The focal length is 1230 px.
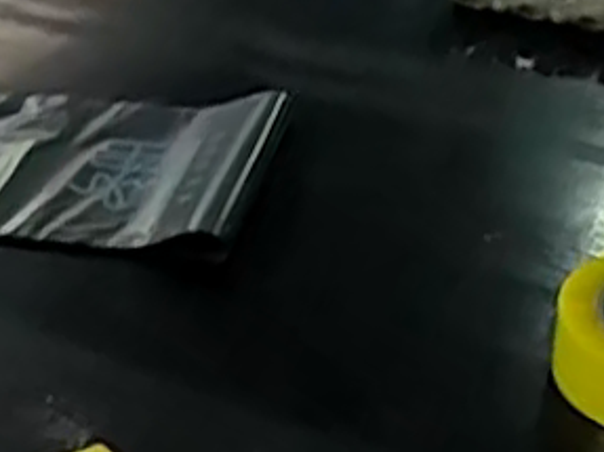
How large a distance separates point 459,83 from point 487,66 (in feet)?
0.102

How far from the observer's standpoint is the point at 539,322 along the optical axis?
2.656ft

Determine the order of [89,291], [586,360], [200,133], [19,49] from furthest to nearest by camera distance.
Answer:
[19,49] → [200,133] → [89,291] → [586,360]

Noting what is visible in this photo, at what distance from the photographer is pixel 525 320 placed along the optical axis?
81.6cm

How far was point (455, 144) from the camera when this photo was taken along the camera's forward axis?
1.152m

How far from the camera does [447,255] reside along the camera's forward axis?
0.895 metres

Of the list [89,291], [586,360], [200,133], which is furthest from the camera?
[200,133]

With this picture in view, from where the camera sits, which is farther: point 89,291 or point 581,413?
point 89,291

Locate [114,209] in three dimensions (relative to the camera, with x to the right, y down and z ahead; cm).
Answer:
(-14.1, -1.3, 93.0)

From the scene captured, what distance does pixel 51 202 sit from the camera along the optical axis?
93.1 cm

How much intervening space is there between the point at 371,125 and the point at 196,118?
0.225 meters

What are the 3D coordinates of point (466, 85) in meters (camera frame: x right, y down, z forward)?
(0.161, -0.138, 1.222)

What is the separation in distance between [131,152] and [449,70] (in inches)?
15.08

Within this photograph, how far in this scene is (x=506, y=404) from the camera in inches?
29.88

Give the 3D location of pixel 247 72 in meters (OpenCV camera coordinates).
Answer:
(-0.054, -0.152, 1.232)

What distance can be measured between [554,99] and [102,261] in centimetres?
52.7

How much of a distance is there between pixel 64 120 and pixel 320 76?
30.1 cm

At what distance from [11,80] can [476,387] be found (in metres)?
0.649

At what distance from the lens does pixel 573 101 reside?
1191 millimetres

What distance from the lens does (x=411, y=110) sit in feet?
3.997

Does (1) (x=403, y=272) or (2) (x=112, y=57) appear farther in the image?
(2) (x=112, y=57)

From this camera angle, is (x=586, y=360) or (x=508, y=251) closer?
(x=586, y=360)

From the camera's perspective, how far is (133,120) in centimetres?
103.8
